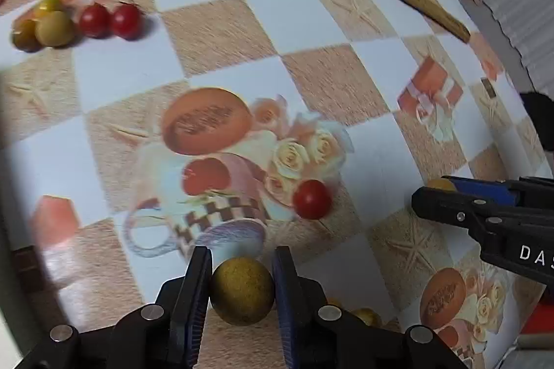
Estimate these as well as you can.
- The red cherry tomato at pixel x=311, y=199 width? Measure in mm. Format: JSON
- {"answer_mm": 21}
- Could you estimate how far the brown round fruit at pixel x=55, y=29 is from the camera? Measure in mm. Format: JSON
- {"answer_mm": 151}
